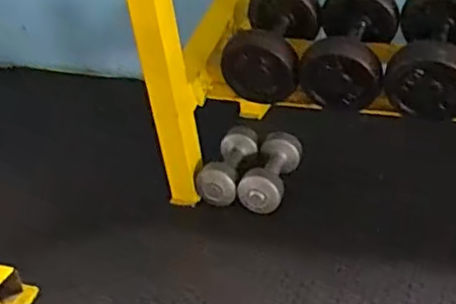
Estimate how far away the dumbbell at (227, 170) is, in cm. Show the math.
Endpoints: (246, 126), (207, 203)
Real size ≈ 19.1 cm
Size in the image = √((246 - 207)² + (203 - 126)²) = 86 px
Focal length ≈ 590 px
Depth = focal length · real size / size in the image = 590 · 19.1 / 86 = 131.0 cm
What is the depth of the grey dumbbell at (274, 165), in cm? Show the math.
Endpoints: (288, 133), (250, 211)
Real size ≈ 19.1 cm
Size in the image = √((288 - 250)² + (211 - 133)²) = 87 px
Depth = focal length · real size / size in the image = 590 · 19.1 / 87 = 129.5 cm
